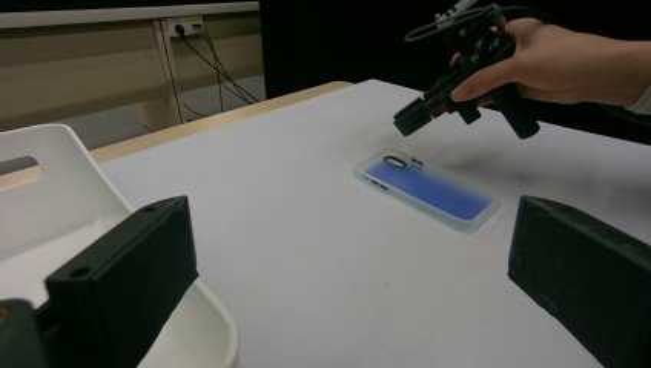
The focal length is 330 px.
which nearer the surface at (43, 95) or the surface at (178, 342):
The surface at (178, 342)
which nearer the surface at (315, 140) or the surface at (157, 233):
The surface at (157, 233)
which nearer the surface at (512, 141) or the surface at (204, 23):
The surface at (512, 141)
